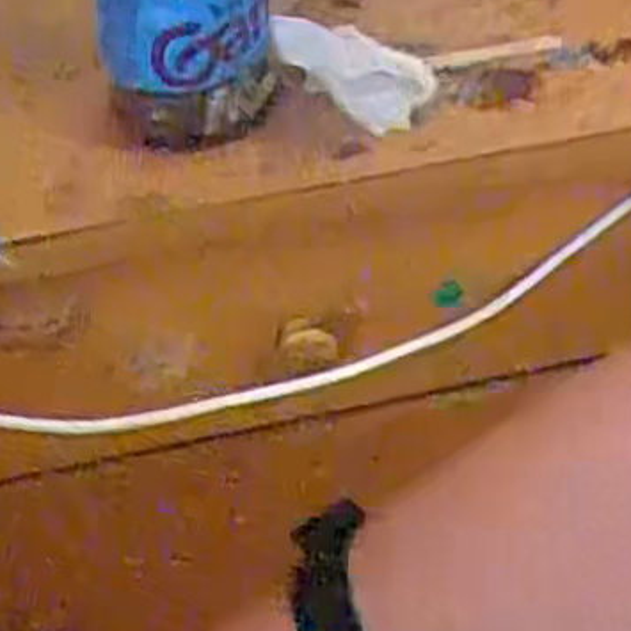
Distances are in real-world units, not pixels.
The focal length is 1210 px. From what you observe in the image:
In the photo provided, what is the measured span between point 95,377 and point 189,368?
0.129 ft

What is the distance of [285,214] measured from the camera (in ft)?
1.51

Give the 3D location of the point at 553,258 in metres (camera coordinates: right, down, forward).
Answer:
(0.098, -0.023, 0.508)

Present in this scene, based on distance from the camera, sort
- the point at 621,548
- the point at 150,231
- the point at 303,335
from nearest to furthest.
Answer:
1. the point at 621,548
2. the point at 150,231
3. the point at 303,335

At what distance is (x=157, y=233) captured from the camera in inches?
18.05

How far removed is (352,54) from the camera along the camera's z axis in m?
0.46

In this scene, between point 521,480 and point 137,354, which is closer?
point 521,480

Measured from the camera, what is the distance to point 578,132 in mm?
477

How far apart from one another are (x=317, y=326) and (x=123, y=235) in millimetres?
94

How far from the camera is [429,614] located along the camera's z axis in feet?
1.07

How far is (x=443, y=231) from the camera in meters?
0.49

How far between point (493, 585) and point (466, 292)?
20.8cm

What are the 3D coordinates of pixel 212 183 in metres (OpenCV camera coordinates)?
(-0.038, -0.049, 0.450)

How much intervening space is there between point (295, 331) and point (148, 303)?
0.211 ft

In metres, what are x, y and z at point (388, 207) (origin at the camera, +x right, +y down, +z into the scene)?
(0.028, -0.042, 0.472)

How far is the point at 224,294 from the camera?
48.3 cm

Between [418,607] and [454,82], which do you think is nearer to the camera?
[418,607]

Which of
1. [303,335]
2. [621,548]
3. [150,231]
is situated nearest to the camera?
[621,548]

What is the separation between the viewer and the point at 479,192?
0.48 m

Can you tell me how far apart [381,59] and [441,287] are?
9.8 cm

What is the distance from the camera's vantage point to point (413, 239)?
0.49 metres

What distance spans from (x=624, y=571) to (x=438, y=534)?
1.86 inches

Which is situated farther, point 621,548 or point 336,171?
point 336,171
